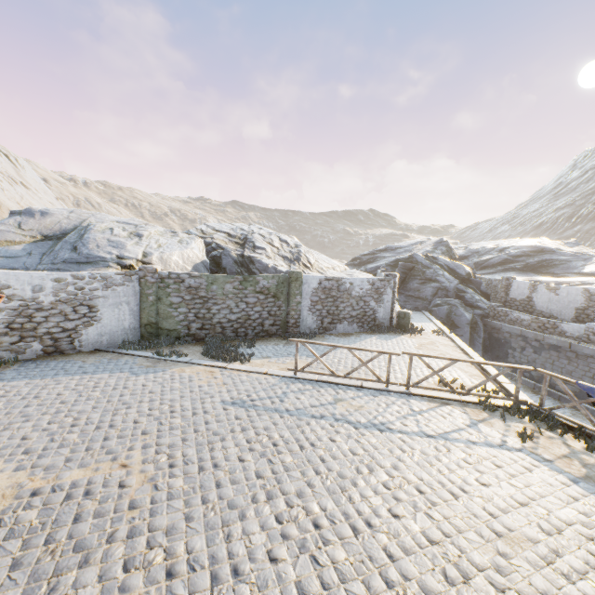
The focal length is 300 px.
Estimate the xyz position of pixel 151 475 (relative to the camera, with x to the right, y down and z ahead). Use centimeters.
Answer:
(-257, 313, 522)

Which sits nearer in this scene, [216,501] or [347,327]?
[216,501]

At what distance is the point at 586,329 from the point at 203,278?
65.1 feet

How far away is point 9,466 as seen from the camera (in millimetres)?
5270

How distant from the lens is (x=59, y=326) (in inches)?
415

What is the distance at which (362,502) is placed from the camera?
16.0ft

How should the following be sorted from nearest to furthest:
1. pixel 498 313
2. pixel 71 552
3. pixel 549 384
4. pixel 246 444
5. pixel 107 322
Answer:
pixel 71 552, pixel 246 444, pixel 107 322, pixel 549 384, pixel 498 313

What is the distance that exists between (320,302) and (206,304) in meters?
5.50

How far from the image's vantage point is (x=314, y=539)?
420 centimetres

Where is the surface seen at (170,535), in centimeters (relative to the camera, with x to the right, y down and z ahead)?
(-177, 332, 414)

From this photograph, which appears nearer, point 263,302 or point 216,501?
point 216,501

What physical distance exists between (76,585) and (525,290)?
25043 millimetres

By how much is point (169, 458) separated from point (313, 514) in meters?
2.90

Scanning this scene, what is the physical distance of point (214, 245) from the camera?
65.4 feet

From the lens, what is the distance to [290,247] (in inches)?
954

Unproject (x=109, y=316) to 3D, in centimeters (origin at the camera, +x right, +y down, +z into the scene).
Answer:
(-723, 73, 1143)

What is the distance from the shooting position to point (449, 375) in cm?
1061

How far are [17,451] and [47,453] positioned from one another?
59 centimetres

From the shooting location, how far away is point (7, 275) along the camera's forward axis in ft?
31.4

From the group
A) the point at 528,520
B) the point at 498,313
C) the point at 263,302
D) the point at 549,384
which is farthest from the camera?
the point at 498,313

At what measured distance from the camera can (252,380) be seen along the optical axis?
30.6ft

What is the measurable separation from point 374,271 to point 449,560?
26.9m

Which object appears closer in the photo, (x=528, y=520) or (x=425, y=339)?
(x=528, y=520)
